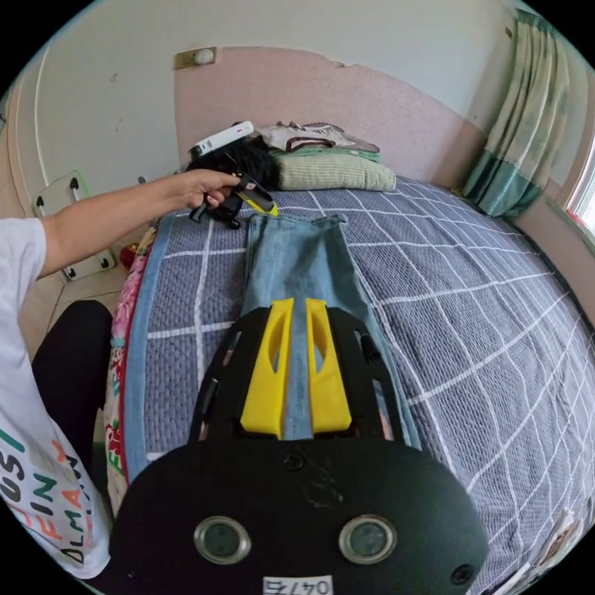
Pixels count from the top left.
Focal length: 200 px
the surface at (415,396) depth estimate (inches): 9.3
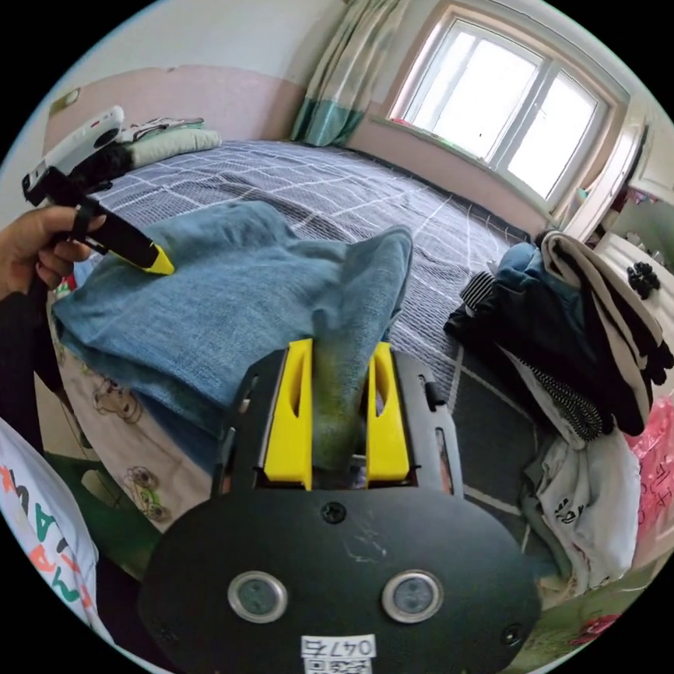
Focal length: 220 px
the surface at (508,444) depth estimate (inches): 7.8
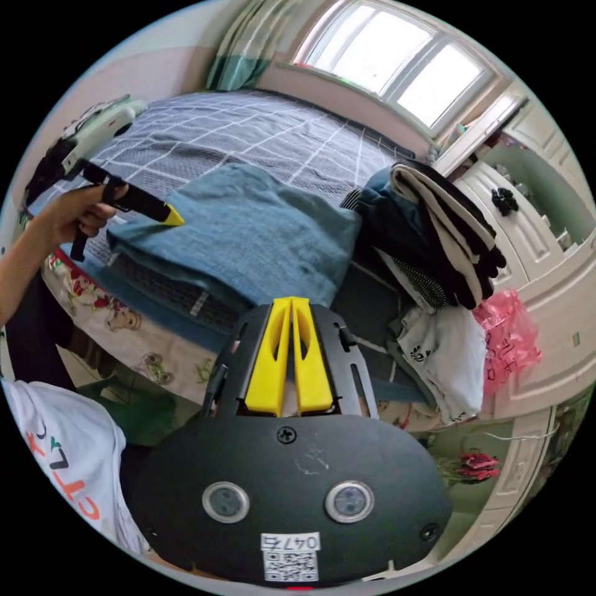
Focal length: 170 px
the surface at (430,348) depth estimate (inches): 9.5
